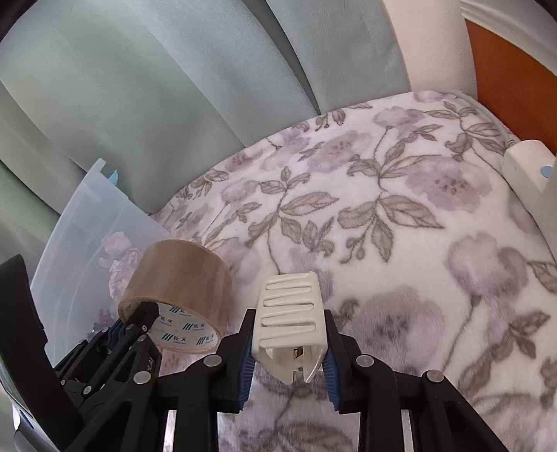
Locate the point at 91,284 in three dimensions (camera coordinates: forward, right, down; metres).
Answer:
(0.169, -0.179, 0.049)

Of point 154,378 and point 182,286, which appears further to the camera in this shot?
point 182,286

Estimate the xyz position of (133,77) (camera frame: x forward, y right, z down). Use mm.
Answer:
(213, -180, -193)

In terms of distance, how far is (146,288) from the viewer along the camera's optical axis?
13.5 centimetres

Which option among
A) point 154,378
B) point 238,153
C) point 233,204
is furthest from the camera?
point 238,153

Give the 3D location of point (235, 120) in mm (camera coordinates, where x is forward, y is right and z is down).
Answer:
(281, -55, -136)

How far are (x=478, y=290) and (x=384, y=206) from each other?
9.5 centimetres

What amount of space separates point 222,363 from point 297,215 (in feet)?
0.53

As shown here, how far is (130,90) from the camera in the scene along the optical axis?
225 millimetres

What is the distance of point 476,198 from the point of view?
0.426ft

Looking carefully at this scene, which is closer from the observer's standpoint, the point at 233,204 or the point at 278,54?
the point at 278,54

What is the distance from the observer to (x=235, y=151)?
1.102ft

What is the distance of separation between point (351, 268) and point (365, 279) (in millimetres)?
14

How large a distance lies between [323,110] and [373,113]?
0.06m

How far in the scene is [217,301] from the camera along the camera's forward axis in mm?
155

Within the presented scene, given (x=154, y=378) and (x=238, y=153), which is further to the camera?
(x=238, y=153)

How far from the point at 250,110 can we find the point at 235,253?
0.17 m

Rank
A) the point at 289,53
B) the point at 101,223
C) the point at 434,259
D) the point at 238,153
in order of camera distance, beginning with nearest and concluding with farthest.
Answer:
the point at 434,259, the point at 101,223, the point at 289,53, the point at 238,153

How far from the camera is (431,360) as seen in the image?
9.6 cm

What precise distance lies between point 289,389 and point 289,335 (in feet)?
0.24

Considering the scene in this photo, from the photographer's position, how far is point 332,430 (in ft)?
0.32

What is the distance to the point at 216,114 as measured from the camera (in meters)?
0.29

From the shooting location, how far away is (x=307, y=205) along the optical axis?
21.8 cm
